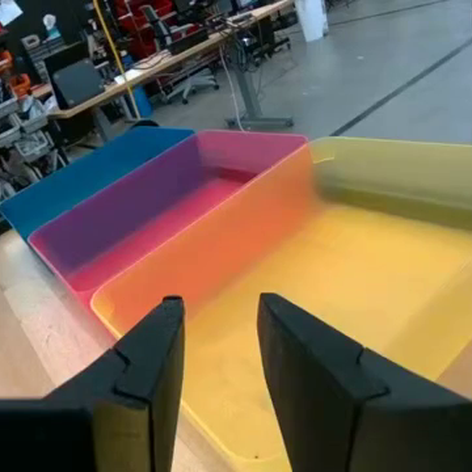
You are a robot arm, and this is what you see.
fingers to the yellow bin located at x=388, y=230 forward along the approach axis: 22.5 centimetres.
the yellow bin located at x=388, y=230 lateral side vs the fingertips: Right.
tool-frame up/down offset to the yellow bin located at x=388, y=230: 5.8 centimetres down.
